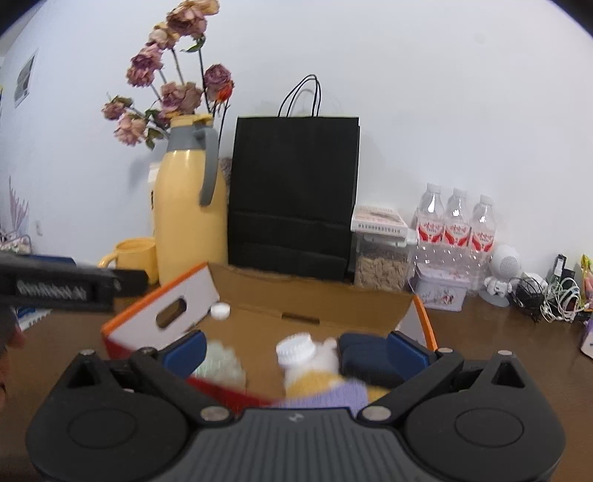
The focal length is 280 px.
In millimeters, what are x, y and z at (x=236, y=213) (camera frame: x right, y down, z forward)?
(-125, -110, 552)

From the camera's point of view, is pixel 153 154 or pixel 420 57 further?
pixel 153 154

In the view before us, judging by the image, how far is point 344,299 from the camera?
38.6cm

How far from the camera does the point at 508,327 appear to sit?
40.5 cm

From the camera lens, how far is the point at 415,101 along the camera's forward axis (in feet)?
1.561

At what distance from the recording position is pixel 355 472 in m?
0.038

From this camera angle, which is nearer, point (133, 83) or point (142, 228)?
point (133, 83)

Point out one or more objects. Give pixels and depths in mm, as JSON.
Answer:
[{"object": "white-capped bottle", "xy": [298, 350], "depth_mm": 256}, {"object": "wrapper", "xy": [220, 365], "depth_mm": 233}, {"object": "box", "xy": [311, 291], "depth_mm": 396}]

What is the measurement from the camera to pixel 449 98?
0.449 meters

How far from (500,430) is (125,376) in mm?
107

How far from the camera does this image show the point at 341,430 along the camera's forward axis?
0.164 ft

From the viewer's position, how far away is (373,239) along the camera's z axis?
1.517 ft

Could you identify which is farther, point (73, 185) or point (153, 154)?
point (73, 185)

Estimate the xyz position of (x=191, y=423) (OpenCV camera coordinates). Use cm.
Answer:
(-2.5, 3.6, 5.4)

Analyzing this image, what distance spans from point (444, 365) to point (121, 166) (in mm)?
970

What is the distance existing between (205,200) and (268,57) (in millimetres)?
419

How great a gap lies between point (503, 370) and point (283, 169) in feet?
1.619

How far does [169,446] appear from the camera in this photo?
4.1 cm
